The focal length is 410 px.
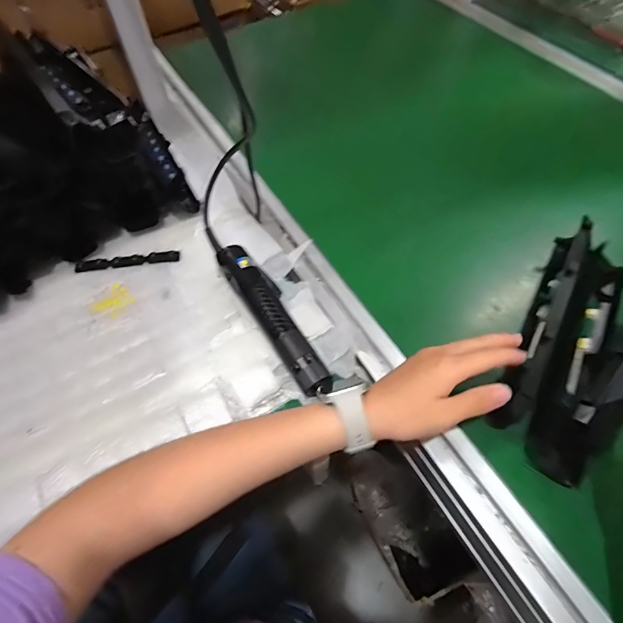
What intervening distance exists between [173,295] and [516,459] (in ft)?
1.30

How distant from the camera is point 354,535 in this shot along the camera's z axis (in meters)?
1.03

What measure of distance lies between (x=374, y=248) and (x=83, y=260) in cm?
44.5

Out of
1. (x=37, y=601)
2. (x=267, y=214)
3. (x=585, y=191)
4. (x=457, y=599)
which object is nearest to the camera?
(x=37, y=601)

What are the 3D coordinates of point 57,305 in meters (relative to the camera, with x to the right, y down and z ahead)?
(-0.294, -0.007, 0.471)

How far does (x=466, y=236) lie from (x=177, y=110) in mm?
543

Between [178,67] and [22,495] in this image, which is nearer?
[22,495]

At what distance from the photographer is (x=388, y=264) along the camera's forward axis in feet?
2.37

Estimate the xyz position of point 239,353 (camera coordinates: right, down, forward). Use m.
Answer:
(-0.077, 0.045, 0.433)

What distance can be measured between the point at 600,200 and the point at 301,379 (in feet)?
1.86

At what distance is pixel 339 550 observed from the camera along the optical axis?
1013 mm

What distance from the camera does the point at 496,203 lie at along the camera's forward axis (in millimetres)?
679

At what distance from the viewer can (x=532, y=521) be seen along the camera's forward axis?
0.36 metres

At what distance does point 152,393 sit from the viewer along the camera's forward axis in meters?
0.41

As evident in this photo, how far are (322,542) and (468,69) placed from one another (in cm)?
114.6

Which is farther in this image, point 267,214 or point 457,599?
point 457,599

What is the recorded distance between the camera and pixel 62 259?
49.4 cm

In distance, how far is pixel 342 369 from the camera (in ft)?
1.40

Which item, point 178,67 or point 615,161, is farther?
point 178,67

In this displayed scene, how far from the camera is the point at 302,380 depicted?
38.9 centimetres

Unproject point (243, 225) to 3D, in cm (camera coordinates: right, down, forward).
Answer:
(-8.8, -11.1, 52.6)

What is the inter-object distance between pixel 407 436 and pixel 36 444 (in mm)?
341

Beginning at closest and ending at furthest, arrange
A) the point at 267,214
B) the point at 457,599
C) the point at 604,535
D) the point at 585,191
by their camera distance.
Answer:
1. the point at 604,535
2. the point at 267,214
3. the point at 585,191
4. the point at 457,599
